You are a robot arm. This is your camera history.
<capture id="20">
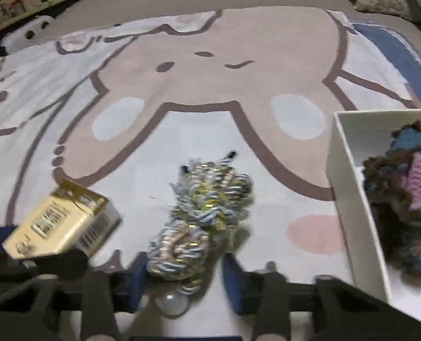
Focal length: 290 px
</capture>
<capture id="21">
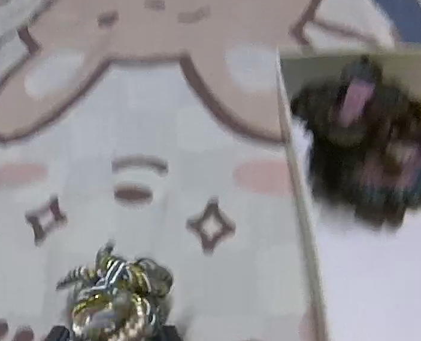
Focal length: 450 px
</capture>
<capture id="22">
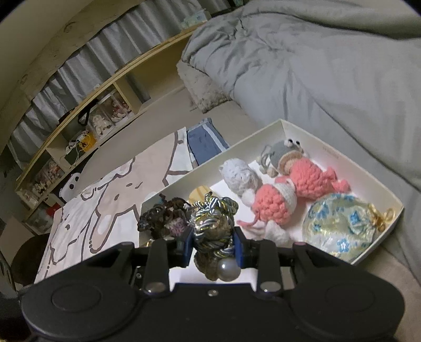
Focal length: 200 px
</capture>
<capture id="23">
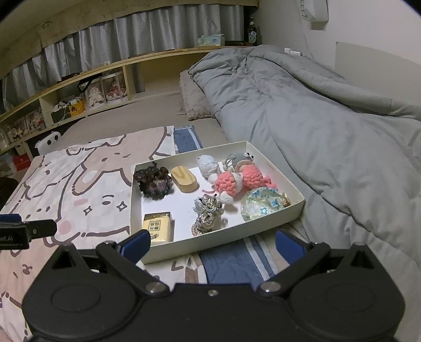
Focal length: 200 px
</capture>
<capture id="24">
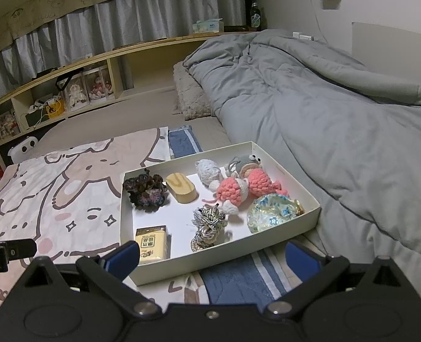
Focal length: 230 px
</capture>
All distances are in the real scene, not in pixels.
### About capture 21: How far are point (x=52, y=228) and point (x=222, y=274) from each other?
10.6 centimetres

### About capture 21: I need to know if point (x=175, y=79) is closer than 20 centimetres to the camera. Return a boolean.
False

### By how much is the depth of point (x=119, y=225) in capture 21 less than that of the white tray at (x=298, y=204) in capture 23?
7.9 centimetres

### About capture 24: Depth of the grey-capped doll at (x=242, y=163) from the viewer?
48.1 centimetres

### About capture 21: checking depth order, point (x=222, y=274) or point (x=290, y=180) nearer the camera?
Point (x=222, y=274)

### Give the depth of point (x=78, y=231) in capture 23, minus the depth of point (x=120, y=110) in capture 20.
8.7 centimetres

